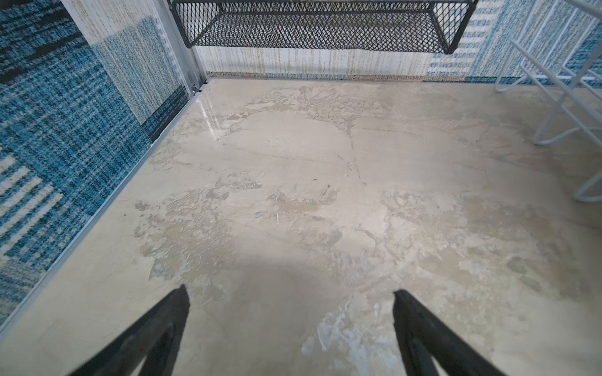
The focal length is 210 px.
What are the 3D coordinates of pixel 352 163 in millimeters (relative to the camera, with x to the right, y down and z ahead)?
(73, -20, 242)

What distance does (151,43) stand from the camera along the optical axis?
1.134 feet

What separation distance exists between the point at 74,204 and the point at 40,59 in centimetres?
15.2

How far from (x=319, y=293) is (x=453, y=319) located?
9.2 cm

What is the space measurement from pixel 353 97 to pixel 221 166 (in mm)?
222

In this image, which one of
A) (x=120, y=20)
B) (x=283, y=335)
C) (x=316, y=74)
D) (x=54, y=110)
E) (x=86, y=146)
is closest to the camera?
(x=283, y=335)

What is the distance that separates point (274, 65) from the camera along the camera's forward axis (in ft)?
1.309

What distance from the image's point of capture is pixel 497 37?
318mm

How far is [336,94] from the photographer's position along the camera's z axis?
1.102ft

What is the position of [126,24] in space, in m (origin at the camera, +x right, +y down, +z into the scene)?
(-0.234, -0.213, 0.303)

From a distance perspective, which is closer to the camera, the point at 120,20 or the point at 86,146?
the point at 86,146

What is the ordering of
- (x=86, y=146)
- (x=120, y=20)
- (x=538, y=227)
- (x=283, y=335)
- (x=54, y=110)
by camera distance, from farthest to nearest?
(x=120, y=20), (x=86, y=146), (x=54, y=110), (x=538, y=227), (x=283, y=335)

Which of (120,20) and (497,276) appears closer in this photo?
(497,276)

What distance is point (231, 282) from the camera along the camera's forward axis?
0.171 meters

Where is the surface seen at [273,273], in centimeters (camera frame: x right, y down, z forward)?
(-1.3, 7.0, 17.3)

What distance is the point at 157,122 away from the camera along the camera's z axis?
1.227ft

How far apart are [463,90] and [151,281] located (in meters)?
0.459

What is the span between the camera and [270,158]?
0.256 meters

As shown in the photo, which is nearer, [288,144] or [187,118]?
[288,144]

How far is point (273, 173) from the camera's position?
24.0 cm

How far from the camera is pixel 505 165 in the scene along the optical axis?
8.85 inches

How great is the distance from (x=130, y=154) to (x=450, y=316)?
1.387 ft

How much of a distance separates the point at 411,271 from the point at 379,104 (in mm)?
231
